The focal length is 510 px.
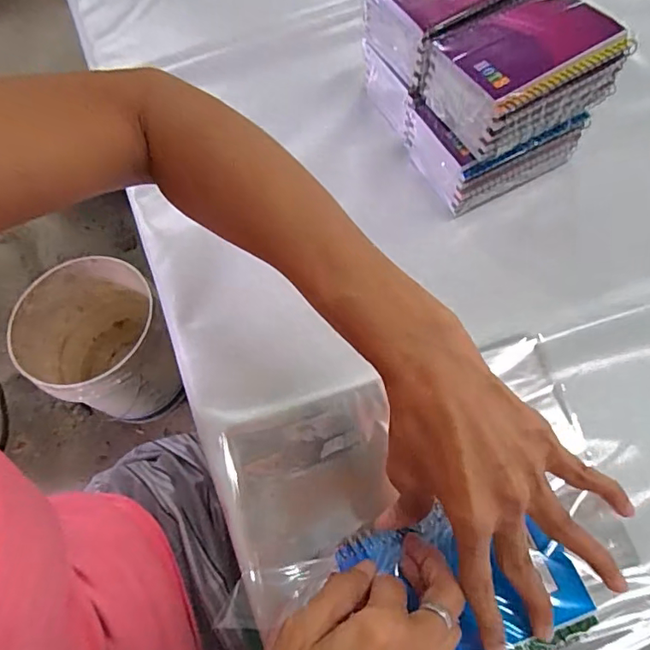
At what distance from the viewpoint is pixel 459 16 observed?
431mm

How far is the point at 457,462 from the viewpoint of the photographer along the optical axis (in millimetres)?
245

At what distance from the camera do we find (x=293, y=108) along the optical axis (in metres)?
0.578

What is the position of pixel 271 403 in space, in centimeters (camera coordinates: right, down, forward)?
(-4.2, 6.3, 40.9)

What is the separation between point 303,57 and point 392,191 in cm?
20.3

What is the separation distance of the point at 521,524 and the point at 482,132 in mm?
301

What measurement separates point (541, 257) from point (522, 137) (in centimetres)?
10.5

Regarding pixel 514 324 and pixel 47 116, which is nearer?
pixel 47 116

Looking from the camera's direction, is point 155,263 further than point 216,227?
Yes

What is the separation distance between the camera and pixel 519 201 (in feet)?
1.570

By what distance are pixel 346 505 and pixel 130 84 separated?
0.314 m

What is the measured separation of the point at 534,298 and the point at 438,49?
0.219 metres

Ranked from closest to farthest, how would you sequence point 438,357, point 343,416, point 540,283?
1. point 438,357
2. point 343,416
3. point 540,283

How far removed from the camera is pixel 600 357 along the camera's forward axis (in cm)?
39.0

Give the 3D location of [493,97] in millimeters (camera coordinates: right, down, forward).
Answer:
(128, -172, 387)

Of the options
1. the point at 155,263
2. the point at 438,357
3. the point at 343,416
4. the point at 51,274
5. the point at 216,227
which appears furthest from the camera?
the point at 51,274

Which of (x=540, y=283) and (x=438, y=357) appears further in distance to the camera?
(x=540, y=283)

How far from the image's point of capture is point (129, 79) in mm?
302

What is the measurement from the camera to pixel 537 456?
25.9cm

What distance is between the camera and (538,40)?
1.296 feet

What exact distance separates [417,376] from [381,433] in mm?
157

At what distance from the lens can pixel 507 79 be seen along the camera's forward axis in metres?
0.388

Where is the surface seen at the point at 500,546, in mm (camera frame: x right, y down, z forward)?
(93, 117, 265)
